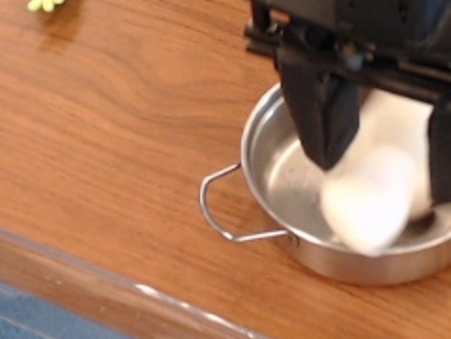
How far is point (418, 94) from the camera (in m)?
0.348
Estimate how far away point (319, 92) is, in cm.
35.5
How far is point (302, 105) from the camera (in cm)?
36.2
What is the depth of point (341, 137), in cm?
38.6
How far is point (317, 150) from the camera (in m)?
0.377
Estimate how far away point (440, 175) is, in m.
0.355
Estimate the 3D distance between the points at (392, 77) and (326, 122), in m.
0.032
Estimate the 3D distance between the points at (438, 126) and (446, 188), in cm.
2.9
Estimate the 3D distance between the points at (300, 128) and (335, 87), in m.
0.018
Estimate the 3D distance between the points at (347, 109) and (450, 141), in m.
0.053
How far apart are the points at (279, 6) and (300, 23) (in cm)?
1.2
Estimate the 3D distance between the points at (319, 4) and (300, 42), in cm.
1.6
